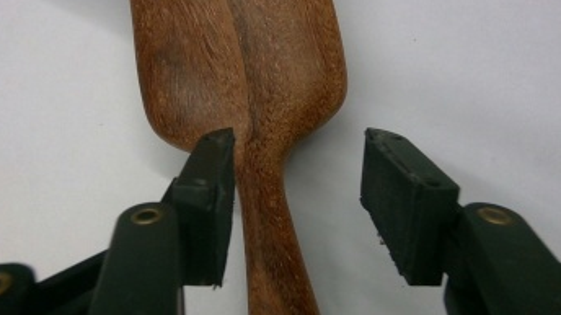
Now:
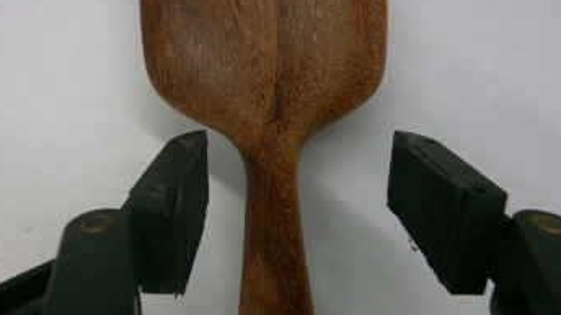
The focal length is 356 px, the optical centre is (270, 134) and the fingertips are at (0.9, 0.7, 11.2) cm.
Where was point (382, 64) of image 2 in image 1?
[343, 78]
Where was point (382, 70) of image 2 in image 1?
[344, 84]
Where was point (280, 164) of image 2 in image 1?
[265, 177]
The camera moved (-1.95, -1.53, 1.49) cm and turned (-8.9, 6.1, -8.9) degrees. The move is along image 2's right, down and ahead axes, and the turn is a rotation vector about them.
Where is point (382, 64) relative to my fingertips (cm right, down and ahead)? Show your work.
In image 1: (343, 78)
Lens distortion: small
With the camera's turn undone = (343, 78) rotated by (8.9, -6.1, 8.9) degrees = (318, 31)
Disparity in x = 318 - 382 = -64 px
Pixels from centre = 318 - 270 = 48 px
Depth = (focal length × move right - pixels from centre × move ahead) / disparity = (356 × (-1.95) - 48 × 1.49) / (-64) = (-694.2 - 71.52) / (-64) = -765.72 / (-64) = 12.0 cm
Right of the camera = (x - centre x) × depth / focal length = (382 - 270) × 12.0 / 356 = 3.8 cm
Down from the camera = (y - centre y) × depth / focal length = (64 - 134) × 12.0 / 356 = -2.4 cm
From the fingertips = (right, down, depth) - fingertips = (3.8, -2.4, 12.0) - (0.9, 0.7, 11.2) = (2.9, -3.1, 0.8) cm
Would closing now pinch that exact spot? no
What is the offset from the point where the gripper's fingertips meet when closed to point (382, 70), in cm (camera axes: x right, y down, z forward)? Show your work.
In image 1: (344, 84)
Lens distortion: small
With the camera's turn undone = (344, 84) rotated by (8.9, -6.1, 8.9) degrees = (318, 37)
Disparity in x = 318 - 382 = -64 px
Pixels from centre = 318 - 270 = 48 px
Depth = (focal length × move right - pixels from centre × move ahead) / disparity = (356 × (-1.95) - 48 × 1.49) / (-64) = (-694.2 - 71.52) / (-64) = -765.72 / (-64) = 12.0 cm
Right of the camera = (x - centre x) × depth / focal length = (382 - 270) × 12.0 / 356 = 3.8 cm
Down from the camera = (y - centre y) × depth / focal length = (70 - 134) × 12.0 / 356 = -2.2 cm
From the fingertips = (right, down, depth) - fingertips = (3.8, -2.2, 12.0) - (0.9, 0.7, 11.2) = (2.9, -2.9, 0.8) cm
Would closing now pinch that exact spot? no
